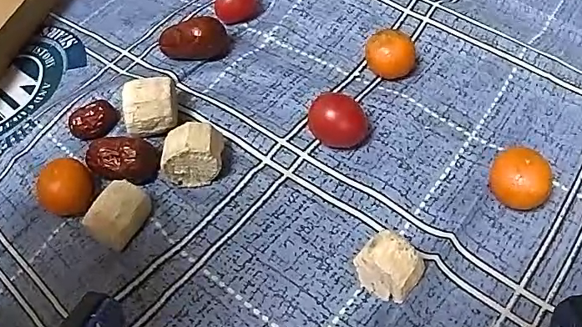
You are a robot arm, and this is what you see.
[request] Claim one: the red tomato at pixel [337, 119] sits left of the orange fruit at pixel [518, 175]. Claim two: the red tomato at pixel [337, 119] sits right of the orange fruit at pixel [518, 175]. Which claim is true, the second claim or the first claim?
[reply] the first claim
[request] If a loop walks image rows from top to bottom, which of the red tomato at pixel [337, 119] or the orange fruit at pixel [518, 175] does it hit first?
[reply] the red tomato
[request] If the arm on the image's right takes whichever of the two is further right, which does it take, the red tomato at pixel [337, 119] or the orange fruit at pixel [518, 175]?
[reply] the orange fruit
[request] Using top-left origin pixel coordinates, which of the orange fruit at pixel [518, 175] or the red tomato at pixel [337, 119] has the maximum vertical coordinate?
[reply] the orange fruit
